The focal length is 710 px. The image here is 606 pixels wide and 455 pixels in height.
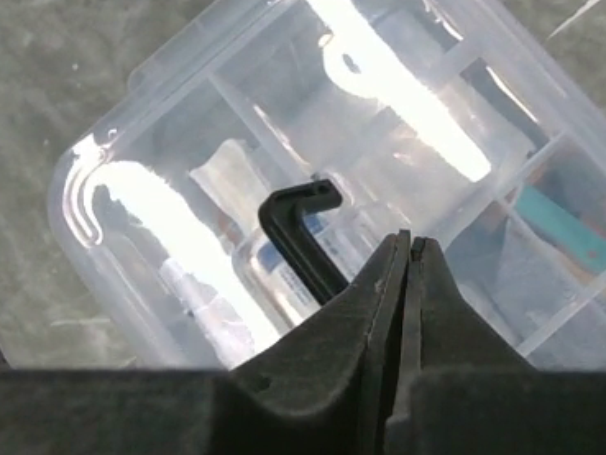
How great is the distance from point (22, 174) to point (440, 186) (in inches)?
10.83

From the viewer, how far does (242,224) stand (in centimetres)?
26.2

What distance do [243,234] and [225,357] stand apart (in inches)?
1.67

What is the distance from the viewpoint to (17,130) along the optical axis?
0.426 metres

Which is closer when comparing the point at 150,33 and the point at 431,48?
the point at 431,48

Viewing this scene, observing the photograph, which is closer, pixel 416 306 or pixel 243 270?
pixel 416 306

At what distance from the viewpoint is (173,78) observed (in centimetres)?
26.2

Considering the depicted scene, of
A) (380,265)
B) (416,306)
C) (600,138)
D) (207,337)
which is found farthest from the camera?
(207,337)

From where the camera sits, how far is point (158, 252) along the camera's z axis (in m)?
0.265

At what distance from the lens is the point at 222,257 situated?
262 millimetres

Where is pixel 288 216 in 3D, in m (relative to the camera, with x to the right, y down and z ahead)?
(-0.004, -0.004, 0.211)

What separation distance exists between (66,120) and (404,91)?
0.245m

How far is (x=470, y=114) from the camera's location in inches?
8.98

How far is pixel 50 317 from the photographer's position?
0.414m

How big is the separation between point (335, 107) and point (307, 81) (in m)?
0.013

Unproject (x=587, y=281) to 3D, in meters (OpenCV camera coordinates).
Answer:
(0.090, 0.018, 0.216)

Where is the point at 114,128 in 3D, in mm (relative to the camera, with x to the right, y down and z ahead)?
(-65, -35, 264)

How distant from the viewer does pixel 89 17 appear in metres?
0.418

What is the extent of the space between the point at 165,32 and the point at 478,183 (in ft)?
0.788

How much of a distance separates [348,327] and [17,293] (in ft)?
1.183

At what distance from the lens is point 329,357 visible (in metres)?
0.086

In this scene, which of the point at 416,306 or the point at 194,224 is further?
the point at 194,224

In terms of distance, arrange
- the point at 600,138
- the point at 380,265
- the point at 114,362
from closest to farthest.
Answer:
the point at 380,265
the point at 600,138
the point at 114,362
